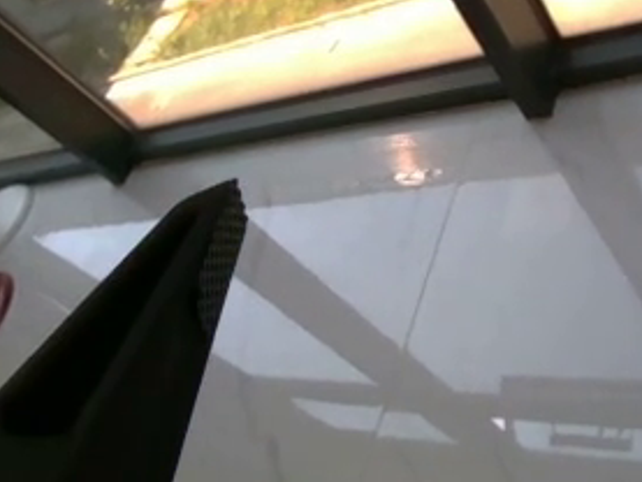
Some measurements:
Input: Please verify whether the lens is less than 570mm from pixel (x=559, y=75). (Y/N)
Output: N
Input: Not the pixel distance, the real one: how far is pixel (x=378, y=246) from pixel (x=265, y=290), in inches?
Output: 9.4in
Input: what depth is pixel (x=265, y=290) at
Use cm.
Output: 141.5cm
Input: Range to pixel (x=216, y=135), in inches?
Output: 69.4in
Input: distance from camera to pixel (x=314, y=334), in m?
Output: 1.280m
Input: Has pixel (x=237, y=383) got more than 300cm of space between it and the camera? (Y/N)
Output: N
